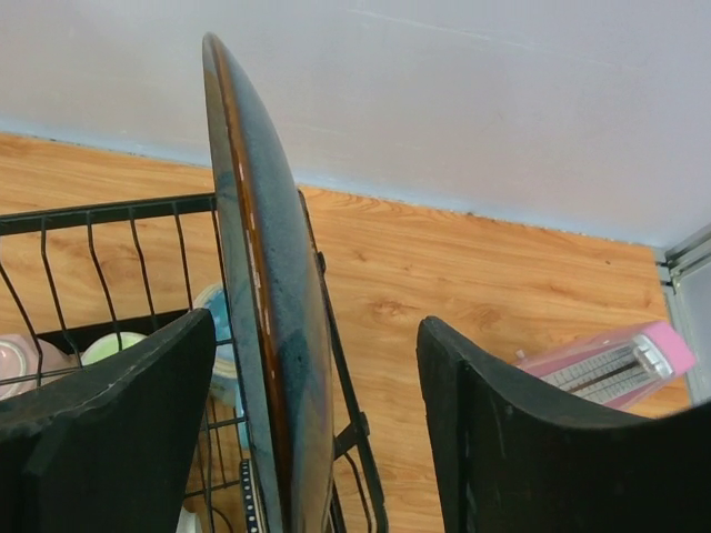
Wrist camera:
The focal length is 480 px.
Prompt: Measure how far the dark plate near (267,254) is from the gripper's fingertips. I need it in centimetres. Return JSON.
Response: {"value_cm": 4.9}

